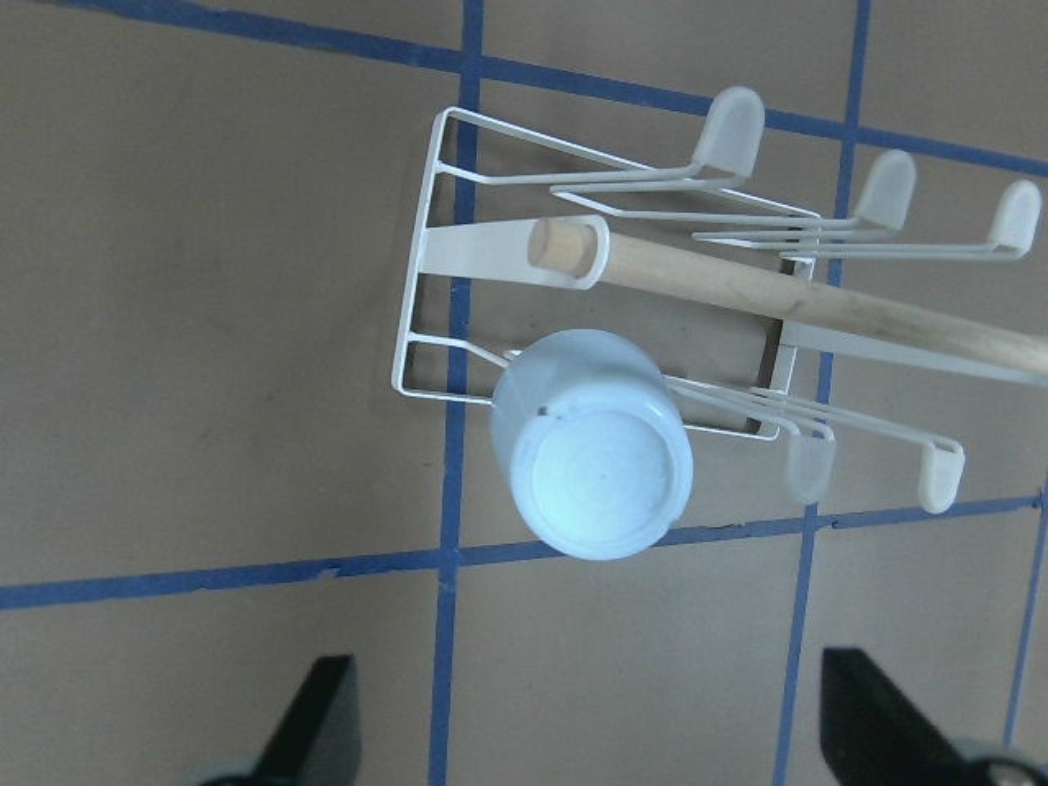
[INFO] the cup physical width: 6 centimeters
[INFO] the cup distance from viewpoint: 23 centimeters
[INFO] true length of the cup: 8 centimeters
